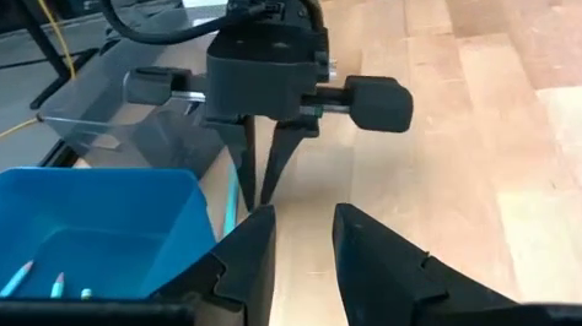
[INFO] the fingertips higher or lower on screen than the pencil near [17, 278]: higher
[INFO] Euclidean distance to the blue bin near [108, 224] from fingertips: 25.0 cm
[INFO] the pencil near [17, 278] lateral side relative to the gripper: left
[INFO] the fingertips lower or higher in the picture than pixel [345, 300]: higher
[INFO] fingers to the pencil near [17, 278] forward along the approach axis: 15.2 cm
